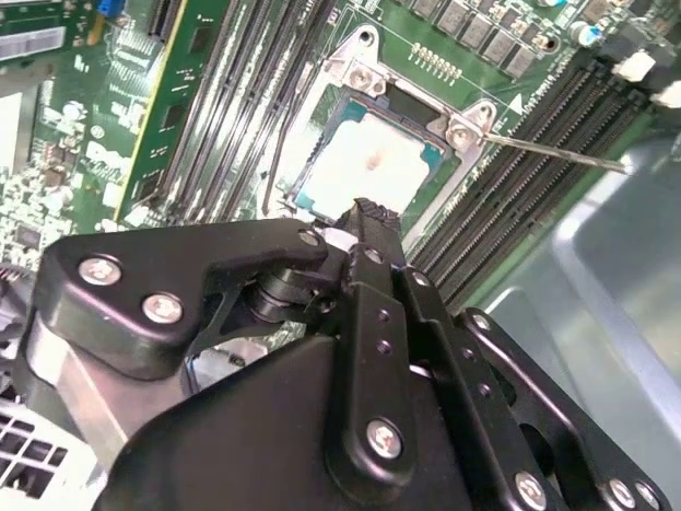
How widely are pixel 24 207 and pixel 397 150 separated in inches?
7.08

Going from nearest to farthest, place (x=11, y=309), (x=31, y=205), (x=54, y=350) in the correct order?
(x=54, y=350)
(x=31, y=205)
(x=11, y=309)

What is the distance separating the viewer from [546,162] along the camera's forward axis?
0.609ft

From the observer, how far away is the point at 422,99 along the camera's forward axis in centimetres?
16.6

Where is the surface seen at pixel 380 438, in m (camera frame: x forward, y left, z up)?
(0.062, -0.006, -0.026)

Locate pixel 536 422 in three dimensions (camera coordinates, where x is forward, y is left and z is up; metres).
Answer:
(0.100, -0.045, -0.039)

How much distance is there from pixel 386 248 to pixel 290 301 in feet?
0.138

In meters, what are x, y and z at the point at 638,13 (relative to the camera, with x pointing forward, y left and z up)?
(0.155, -0.108, 0.087)

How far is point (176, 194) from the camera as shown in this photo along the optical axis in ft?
0.646

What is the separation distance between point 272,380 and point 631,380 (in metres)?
0.132

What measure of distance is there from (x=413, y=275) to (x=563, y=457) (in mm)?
58

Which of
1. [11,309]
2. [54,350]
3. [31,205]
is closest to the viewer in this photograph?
[54,350]

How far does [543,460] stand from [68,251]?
0.103 meters

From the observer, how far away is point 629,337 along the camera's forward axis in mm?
152

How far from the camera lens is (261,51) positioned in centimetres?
16.3

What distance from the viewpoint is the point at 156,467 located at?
51 millimetres

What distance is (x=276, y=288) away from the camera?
107 mm

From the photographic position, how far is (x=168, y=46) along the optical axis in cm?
13.4

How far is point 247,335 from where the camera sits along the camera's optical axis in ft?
0.345

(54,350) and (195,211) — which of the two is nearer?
(54,350)

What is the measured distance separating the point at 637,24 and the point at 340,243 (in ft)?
0.452

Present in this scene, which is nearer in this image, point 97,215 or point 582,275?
point 582,275

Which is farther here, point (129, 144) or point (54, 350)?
point (129, 144)
